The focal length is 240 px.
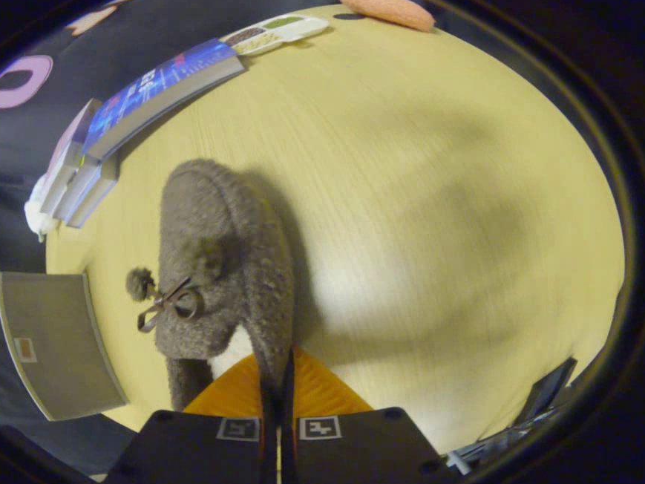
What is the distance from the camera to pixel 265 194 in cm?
18.8

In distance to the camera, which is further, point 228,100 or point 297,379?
point 228,100

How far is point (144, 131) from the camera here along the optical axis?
26.4 cm

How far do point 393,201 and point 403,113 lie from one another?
0.095 m

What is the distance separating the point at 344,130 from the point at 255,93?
122 millimetres

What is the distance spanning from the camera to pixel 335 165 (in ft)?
0.582

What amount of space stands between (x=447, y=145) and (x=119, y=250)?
37.5cm

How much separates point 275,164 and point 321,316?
0.462 feet

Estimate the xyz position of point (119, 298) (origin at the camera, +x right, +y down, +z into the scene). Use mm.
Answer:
(-249, 76, 218)

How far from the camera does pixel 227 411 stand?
67 mm

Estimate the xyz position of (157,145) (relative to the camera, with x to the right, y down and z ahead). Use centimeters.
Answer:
(-20.8, -15.5, 24.4)

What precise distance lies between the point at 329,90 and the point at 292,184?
121mm

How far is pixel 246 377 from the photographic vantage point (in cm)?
9.8

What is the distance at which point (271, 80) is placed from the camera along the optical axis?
21.0 centimetres

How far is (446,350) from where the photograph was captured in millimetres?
137

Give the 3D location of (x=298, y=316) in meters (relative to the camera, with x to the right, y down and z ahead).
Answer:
(-0.016, 0.061, 0.165)

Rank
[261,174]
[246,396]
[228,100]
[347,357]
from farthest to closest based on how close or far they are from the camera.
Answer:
[228,100] → [261,174] → [347,357] → [246,396]

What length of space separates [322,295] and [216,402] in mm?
107

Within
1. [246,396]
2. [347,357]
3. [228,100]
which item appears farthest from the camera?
[228,100]

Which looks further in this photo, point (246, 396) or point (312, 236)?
point (312, 236)

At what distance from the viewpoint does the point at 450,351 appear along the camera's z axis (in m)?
0.137

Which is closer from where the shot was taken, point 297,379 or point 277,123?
point 297,379

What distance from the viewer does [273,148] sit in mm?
193
